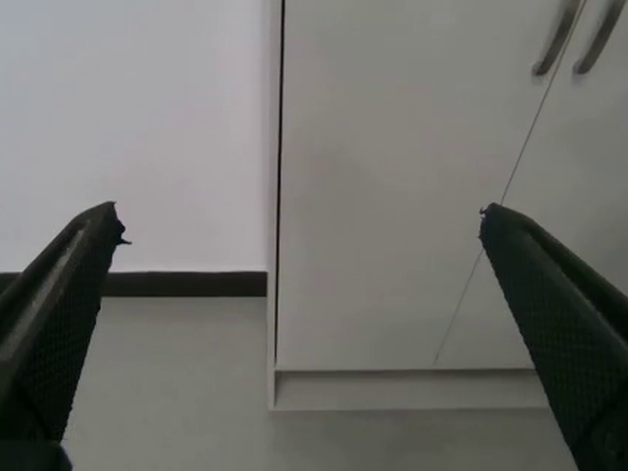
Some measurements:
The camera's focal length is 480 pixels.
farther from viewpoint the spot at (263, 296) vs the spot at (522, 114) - the spot at (263, 296)
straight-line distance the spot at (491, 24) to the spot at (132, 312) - 86.1 cm
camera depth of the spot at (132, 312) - 100.6 cm
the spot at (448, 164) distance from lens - 54.7 cm
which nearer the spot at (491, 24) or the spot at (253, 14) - the spot at (491, 24)
